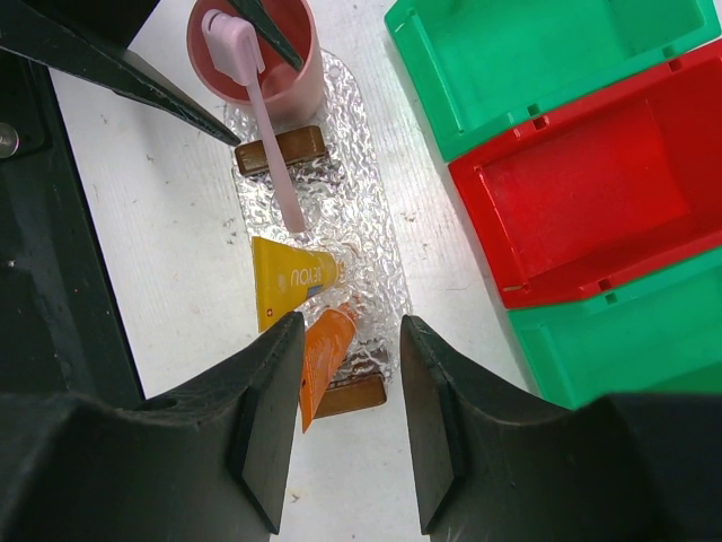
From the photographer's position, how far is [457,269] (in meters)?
0.37

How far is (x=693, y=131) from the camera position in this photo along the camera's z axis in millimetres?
312

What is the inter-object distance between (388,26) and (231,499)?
0.35m

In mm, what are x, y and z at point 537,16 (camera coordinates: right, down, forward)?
(143, -202, 351)

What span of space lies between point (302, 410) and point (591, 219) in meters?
0.28

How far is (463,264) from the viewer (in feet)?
1.21

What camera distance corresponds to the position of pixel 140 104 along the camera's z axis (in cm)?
37.8

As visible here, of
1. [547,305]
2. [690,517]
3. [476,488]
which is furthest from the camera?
[547,305]

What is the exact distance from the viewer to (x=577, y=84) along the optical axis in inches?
11.04

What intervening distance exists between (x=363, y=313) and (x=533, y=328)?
132 millimetres

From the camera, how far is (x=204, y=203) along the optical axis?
0.38 metres

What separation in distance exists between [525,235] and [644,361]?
143mm

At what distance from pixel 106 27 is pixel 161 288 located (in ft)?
0.74

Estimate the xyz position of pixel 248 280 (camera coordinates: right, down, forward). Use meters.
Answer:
(-0.094, 0.010, 0.381)

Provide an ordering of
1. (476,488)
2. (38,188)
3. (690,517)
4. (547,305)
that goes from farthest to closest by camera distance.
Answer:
(38,188), (547,305), (476,488), (690,517)

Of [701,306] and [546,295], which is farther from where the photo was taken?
[701,306]

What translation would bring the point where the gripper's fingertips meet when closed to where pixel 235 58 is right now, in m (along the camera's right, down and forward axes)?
(-0.053, -0.115, 0.052)

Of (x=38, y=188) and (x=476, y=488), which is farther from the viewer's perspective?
(x=38, y=188)

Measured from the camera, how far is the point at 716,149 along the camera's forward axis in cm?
29.8

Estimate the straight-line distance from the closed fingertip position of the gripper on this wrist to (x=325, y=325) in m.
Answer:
0.13

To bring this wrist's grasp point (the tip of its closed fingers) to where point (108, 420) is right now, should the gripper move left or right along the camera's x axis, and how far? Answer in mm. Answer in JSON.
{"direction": "left", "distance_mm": 19}

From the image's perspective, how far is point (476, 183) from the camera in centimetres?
32.2

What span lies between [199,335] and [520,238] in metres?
0.28

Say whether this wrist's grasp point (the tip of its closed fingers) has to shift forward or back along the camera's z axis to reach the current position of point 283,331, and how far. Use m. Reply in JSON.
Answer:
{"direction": "back", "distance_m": 0.027}

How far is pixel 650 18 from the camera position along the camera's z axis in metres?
0.31

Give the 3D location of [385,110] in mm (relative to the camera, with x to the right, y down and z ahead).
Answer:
(22, -131, 365)

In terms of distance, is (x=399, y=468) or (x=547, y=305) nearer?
(x=547, y=305)
